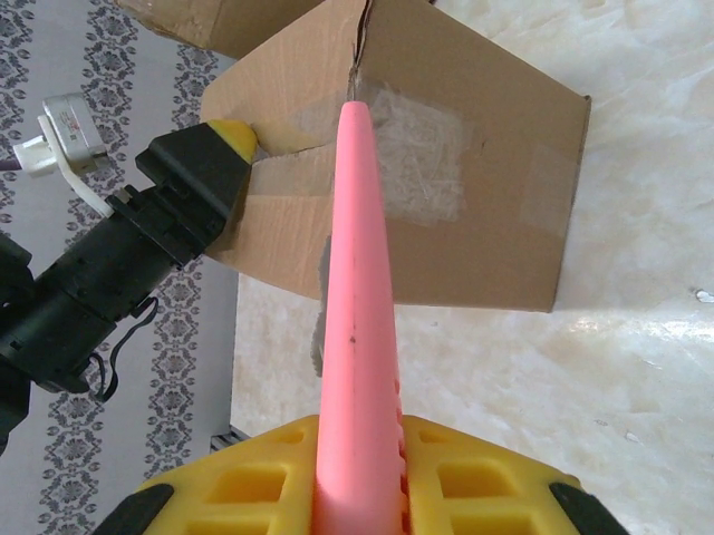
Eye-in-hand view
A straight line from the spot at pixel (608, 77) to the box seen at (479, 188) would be 0.122 m long.
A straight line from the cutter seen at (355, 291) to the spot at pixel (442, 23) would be 0.153 m long.
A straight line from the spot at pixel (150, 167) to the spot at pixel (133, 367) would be 0.542 m long.
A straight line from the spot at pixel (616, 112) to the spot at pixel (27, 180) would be 0.726 m long.
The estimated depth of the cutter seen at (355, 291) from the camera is 0.084 m.
